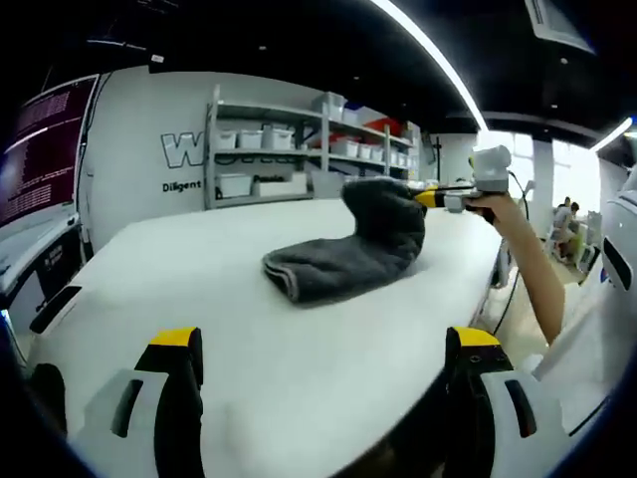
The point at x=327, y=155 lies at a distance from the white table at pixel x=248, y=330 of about 2.87 m.
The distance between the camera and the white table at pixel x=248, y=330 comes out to 0.19 m.
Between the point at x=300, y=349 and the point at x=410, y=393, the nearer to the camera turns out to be the point at x=410, y=393.
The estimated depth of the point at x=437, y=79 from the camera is 2.83 m.
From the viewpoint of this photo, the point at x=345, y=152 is 3.16 m away.
